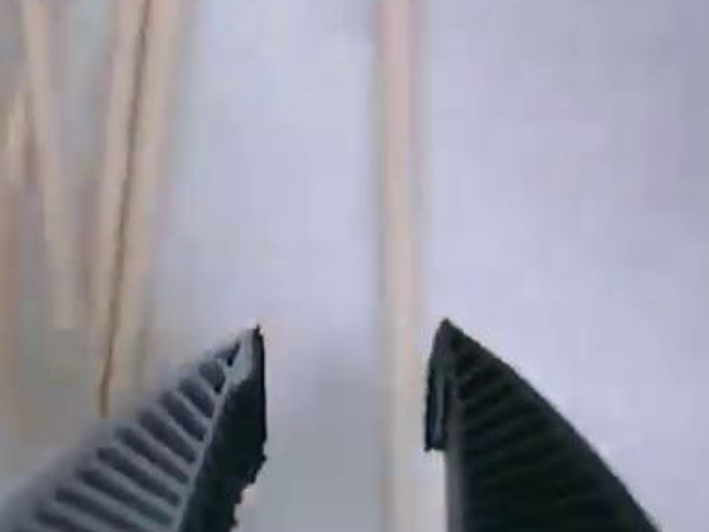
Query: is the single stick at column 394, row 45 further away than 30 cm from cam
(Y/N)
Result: N.
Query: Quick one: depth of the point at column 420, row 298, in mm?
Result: I'd say 185 mm.
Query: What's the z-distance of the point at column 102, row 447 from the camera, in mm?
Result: 102 mm.
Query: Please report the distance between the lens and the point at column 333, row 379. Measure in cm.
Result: Roughly 19.3 cm from the viewpoint.
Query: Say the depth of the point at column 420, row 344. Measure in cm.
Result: I'd say 18.8 cm.
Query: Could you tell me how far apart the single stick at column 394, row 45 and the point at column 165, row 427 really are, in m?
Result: Best guess: 0.095 m.
